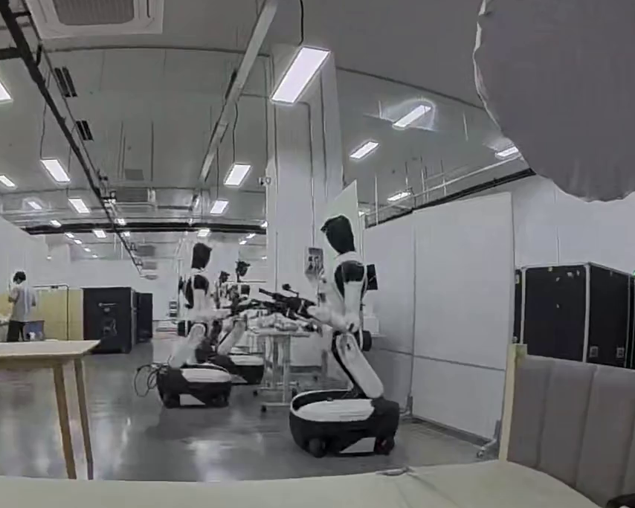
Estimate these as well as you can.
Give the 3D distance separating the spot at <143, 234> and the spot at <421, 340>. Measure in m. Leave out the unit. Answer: 6.22
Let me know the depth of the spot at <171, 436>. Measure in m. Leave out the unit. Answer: 2.73
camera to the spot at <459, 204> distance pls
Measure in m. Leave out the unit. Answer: 3.23
